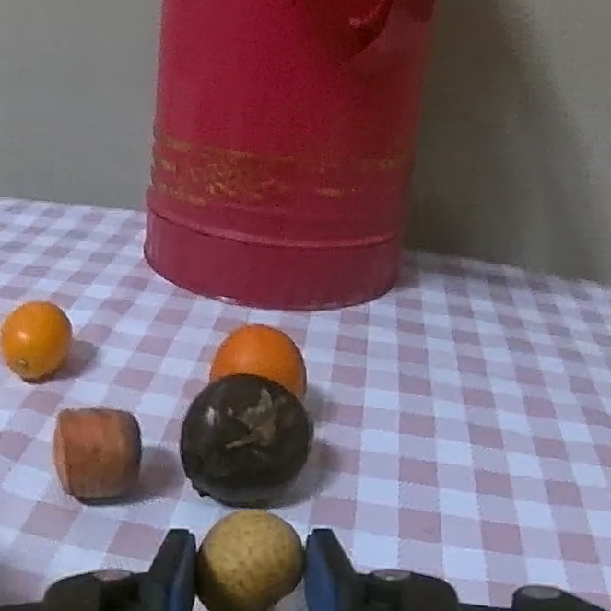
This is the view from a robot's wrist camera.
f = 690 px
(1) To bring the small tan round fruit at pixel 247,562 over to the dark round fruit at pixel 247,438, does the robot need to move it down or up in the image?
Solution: Up
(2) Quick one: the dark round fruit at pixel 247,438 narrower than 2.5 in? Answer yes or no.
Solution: Yes
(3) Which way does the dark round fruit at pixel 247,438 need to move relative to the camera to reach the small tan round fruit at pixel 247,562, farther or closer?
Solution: Closer
